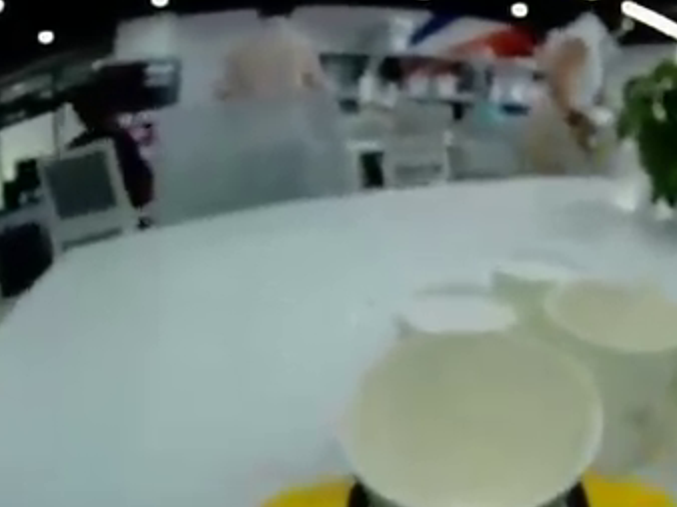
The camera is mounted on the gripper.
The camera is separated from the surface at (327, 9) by 4.515 m.
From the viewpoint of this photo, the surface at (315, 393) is 0.274 m away.
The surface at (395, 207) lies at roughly 0.828 m from the camera.
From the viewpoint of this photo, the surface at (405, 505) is 0.080 m away.
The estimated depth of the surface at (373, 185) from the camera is 2.832 m.
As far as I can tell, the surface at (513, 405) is 0.102 m from the camera.
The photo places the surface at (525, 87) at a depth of 4.775 m.
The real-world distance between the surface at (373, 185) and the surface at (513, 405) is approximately 2.779 m.
